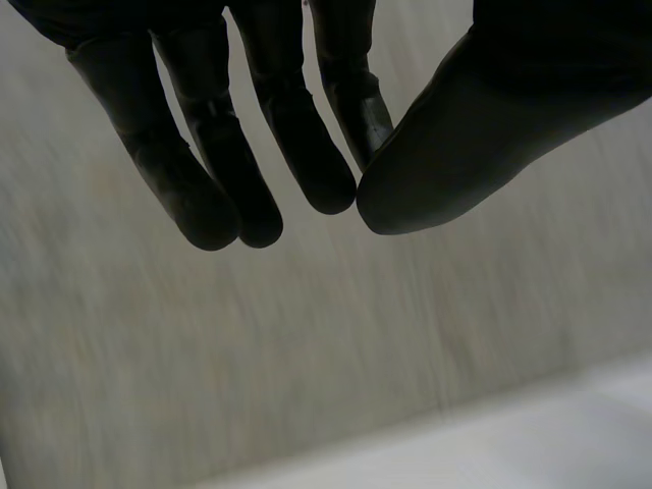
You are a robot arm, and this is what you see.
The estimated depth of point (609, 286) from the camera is 62.8cm.
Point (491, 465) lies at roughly 45.0cm from the camera.
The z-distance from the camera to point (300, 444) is 54.5cm.
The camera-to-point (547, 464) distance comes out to 43.4cm.
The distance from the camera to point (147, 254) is 50.9cm.
